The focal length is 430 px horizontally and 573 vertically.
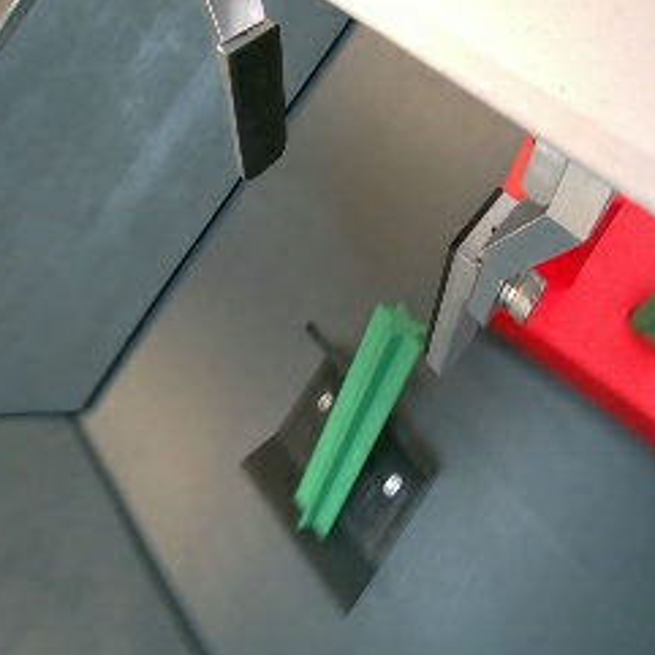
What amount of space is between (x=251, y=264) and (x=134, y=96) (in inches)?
6.32

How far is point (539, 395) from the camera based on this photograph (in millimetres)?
333

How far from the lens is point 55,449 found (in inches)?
16.46

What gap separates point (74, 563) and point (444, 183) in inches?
16.34

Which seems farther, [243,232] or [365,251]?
[243,232]

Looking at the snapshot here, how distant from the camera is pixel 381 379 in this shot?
0.27 meters

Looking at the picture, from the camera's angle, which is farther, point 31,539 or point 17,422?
point 17,422

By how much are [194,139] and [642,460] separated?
432 mm

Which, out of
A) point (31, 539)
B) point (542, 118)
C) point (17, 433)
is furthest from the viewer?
point (17, 433)

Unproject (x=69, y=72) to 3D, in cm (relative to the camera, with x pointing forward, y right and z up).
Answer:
(37.5, -23.3, 17.3)

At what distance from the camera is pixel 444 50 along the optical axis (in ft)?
0.28

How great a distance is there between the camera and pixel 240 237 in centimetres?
43.0

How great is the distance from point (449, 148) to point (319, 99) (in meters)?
0.14

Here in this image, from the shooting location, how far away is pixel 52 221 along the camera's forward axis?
395mm

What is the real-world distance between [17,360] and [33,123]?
17.0cm

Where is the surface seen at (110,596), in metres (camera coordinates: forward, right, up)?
(0.363, -0.187, -0.174)

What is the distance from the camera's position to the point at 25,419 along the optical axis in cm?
42.5

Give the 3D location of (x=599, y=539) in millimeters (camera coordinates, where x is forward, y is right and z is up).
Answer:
(306, 196, -115)

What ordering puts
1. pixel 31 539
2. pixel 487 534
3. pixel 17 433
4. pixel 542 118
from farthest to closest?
pixel 17 433 > pixel 31 539 > pixel 487 534 > pixel 542 118

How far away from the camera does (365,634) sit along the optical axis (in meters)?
0.34

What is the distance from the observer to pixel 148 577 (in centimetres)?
38.0

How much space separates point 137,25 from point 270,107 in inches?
12.73
